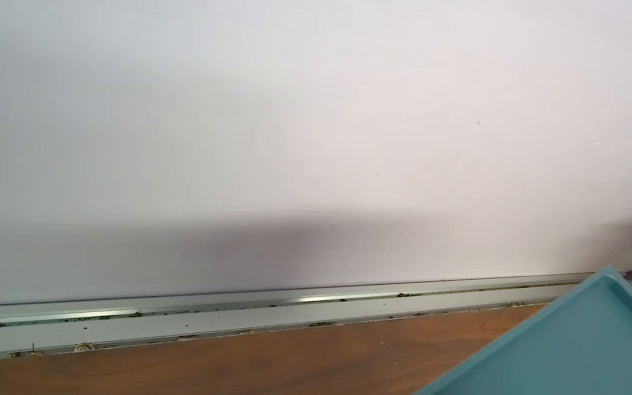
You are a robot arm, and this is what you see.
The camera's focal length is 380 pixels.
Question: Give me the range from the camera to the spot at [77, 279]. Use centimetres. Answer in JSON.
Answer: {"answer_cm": 31.2}

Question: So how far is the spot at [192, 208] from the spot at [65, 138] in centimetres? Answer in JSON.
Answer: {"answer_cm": 8.0}

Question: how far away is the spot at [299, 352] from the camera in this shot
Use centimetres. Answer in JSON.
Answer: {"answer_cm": 33.7}

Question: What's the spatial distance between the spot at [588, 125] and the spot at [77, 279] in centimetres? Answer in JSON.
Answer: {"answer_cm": 43.0}

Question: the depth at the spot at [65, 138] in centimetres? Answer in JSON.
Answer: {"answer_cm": 23.9}

